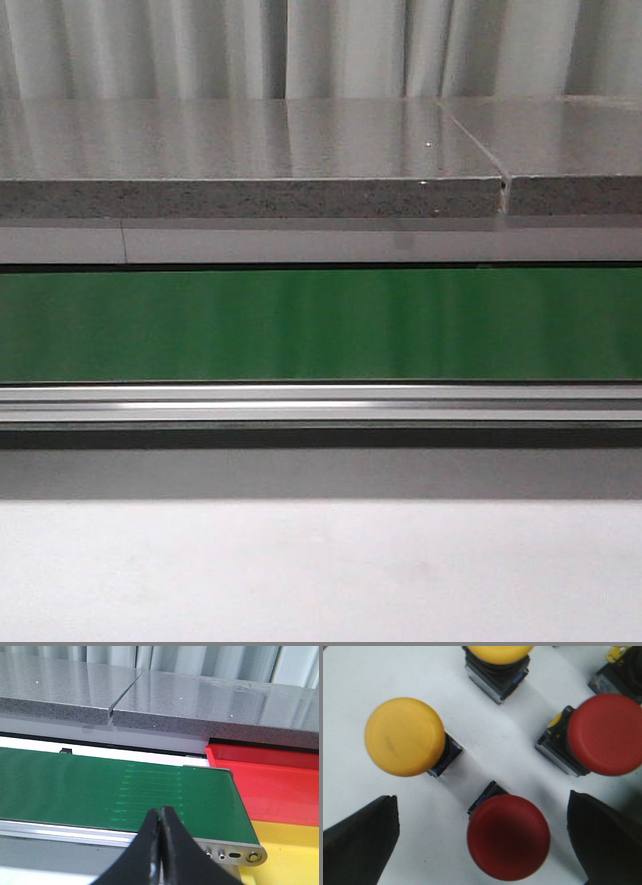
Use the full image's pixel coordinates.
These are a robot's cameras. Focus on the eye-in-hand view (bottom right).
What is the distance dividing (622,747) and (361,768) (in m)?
0.178

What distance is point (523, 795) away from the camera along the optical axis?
0.190m

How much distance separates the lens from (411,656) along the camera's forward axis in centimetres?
19.7

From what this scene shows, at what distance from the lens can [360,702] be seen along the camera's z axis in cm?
19.6

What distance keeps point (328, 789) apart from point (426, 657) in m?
0.129

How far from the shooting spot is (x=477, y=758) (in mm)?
191

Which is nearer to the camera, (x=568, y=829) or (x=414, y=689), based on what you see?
(x=568, y=829)

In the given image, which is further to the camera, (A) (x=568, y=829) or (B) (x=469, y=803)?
(B) (x=469, y=803)

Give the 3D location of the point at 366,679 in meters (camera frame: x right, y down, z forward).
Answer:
(-0.092, -0.061, 0.197)

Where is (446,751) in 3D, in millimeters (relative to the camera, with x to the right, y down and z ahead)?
(-23, -2, 155)

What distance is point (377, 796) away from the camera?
0.192m

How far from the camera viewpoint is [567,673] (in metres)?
0.193

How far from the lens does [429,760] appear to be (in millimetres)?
118

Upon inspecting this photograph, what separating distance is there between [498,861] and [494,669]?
0.107 metres

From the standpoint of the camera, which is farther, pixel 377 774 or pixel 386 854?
pixel 377 774

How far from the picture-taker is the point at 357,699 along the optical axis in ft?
0.643

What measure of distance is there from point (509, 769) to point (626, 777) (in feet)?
0.292
